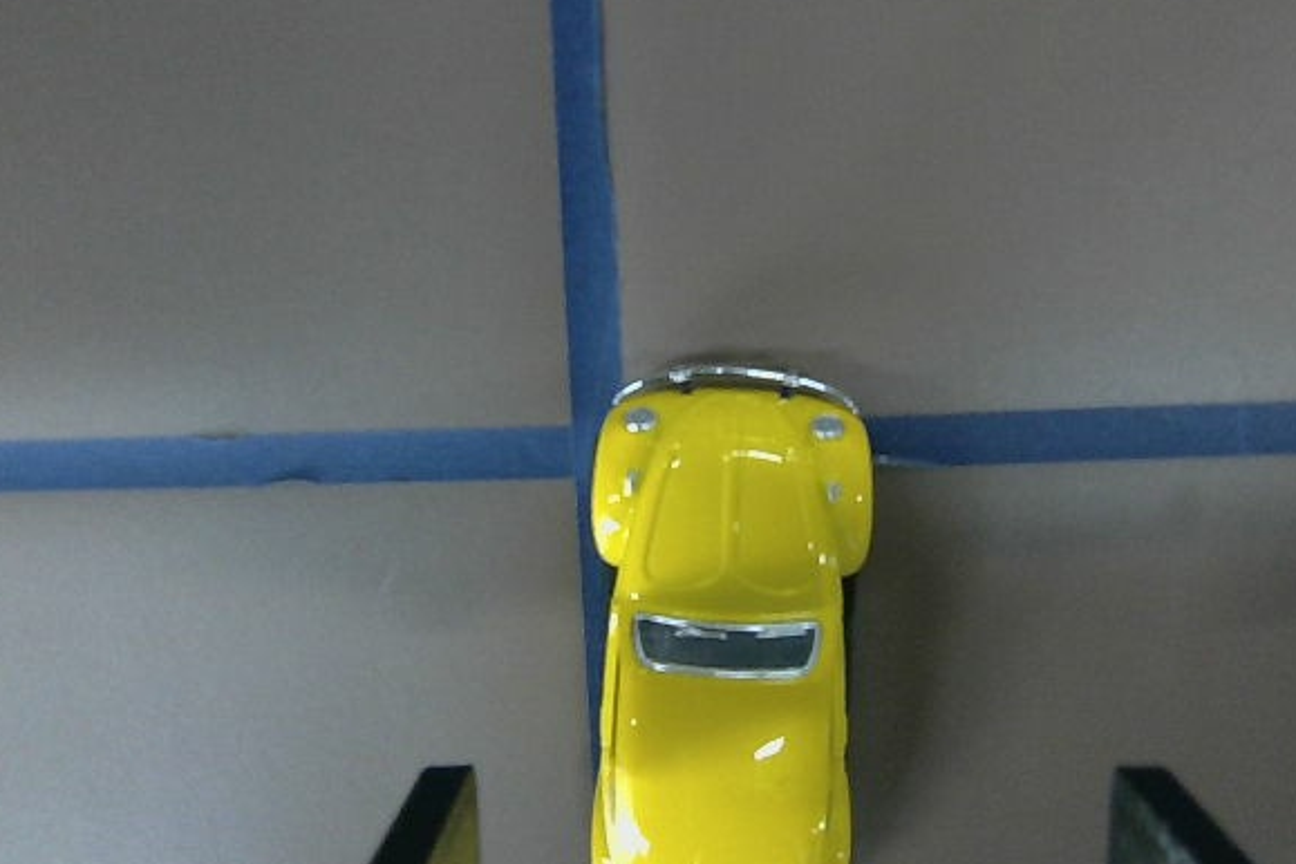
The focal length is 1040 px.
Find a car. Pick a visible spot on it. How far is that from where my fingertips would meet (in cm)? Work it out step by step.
Where the fingertips would meet: pixel (786, 789), depth: about 16.0 cm
Car: pixel (721, 730), depth: about 15.7 cm
Forward = object depth - fingertip depth = 15.7 - 16.0 = -0.3 cm
Right of the fingertips: about -1.0 cm
Down from the fingertips: about -1.0 cm
Total distance = sqrt(forward^2 + right^2 + down^2) = sqrt((-0.3)^2 + (-1.0)^2 + (-1.0)^2) = 1.4 cm
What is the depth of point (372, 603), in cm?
20.1
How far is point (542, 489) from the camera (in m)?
0.197
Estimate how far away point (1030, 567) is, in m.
0.194
